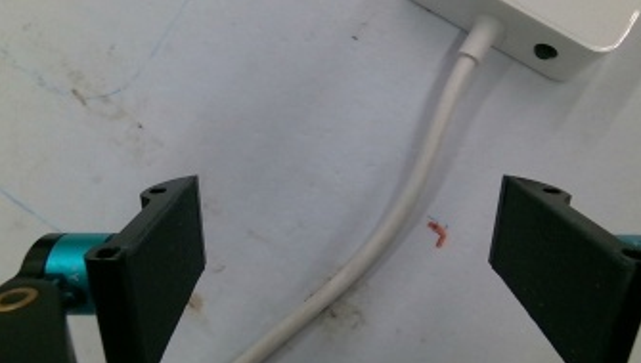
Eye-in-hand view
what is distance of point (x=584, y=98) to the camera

18.0 centimeters

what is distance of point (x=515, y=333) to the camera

17.1 centimeters

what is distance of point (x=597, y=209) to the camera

17.5 centimeters

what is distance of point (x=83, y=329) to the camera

17.8 centimeters

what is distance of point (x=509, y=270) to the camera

10.5 centimeters

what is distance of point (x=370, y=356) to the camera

17.2 centimeters

